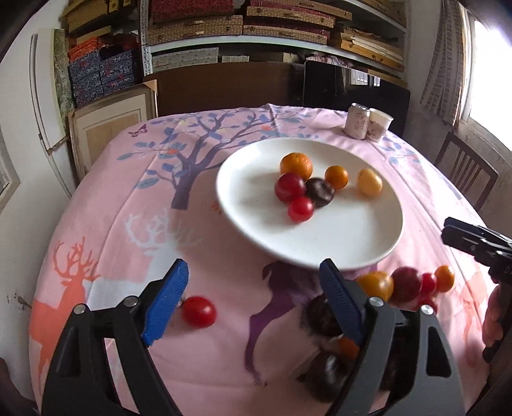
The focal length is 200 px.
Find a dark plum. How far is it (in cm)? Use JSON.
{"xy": [320, 192], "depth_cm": 24.1}
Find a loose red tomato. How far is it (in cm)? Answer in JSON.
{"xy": [198, 312], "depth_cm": 13.7}
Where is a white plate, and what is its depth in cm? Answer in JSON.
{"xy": [336, 243], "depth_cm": 20.7}
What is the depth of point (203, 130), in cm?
43.7
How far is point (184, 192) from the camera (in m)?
0.271
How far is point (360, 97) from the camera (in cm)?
100.8
